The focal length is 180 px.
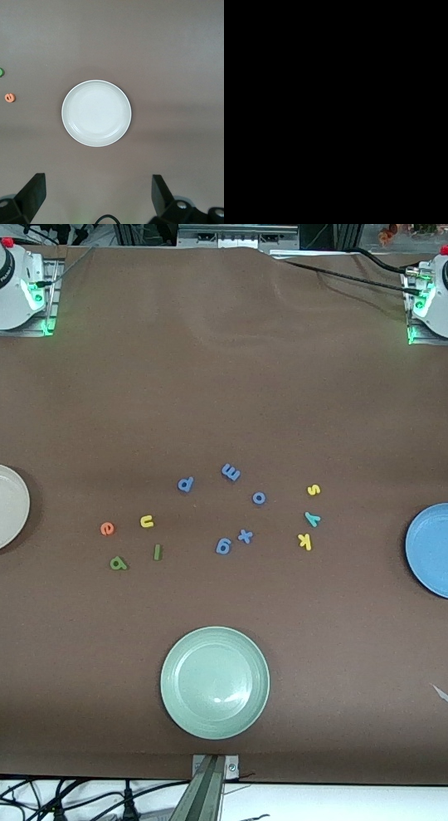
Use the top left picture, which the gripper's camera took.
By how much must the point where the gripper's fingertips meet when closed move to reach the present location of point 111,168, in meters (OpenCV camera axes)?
(0.010, 0.123, 0.423)

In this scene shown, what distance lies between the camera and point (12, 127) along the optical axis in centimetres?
55.0

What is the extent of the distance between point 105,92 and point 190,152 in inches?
13.04

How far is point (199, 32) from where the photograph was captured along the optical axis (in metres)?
0.483

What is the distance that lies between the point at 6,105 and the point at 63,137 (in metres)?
0.191

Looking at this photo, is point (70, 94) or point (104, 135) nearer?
point (70, 94)

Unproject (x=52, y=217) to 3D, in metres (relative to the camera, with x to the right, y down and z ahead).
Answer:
(-0.211, 0.375, 0.637)

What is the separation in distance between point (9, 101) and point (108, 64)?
0.309 meters

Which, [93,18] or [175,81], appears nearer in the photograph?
[93,18]

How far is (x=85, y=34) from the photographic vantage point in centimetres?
48.3

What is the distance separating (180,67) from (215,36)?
12.1cm

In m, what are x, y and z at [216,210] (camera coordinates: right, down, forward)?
(0.057, 0.054, 0.098)

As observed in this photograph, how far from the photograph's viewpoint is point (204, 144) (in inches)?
22.29

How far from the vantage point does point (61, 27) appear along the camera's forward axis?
1.568 feet

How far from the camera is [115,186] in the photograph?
0.604 m

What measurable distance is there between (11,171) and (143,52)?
0.558m

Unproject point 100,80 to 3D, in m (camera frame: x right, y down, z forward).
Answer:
(-0.031, -0.085, 0.494)

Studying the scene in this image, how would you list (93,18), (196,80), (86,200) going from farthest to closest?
(86,200) > (196,80) > (93,18)

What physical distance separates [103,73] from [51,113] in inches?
7.70

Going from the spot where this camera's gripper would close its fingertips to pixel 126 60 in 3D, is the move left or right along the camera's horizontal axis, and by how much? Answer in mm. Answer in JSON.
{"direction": "right", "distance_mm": 50}

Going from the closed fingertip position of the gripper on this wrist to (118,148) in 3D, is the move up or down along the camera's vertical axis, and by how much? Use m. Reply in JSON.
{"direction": "down", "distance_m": 0.055}

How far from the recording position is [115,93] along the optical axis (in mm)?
515

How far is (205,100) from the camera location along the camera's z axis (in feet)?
1.740

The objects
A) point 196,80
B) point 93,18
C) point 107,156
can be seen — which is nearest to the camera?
point 93,18

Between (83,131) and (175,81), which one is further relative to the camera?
(83,131)

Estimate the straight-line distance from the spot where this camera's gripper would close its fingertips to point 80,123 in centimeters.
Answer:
39.0

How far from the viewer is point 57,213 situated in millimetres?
633
